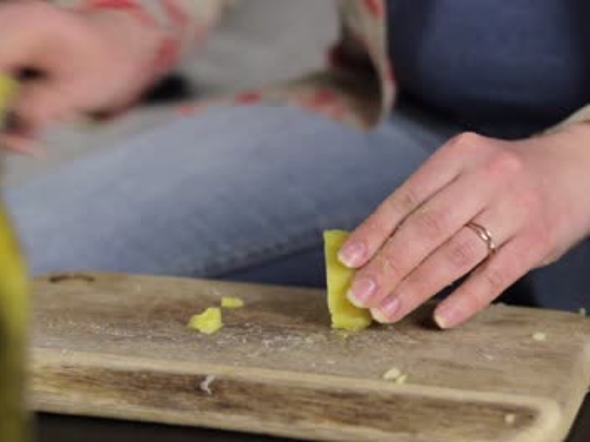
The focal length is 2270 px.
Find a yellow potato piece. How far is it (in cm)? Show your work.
Location: (341, 287)
Opposite edges: (329, 231), (351, 328)
Size in pixels = √((351 - 329)² + (328 - 231)²) = 99 px
Physical size ≈ 5.0 cm
Distance = focal length · physical size / size in pixels = 2270 · 5.0 / 99 = 114.6 cm
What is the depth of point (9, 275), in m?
0.798
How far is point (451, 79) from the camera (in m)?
1.418
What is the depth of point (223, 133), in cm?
150.6
